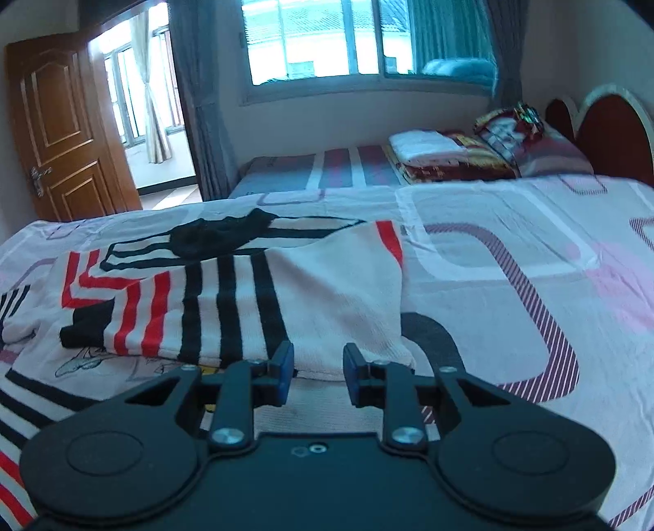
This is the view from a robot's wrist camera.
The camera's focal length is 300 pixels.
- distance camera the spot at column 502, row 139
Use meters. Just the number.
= 1.242
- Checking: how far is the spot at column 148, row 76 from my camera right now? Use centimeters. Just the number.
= 244.8
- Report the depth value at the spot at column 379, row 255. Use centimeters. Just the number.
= 29.2
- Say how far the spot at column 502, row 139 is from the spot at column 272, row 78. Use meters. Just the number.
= 1.417
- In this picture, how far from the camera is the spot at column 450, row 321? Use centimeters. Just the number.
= 23.1
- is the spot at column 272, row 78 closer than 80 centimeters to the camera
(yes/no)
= No
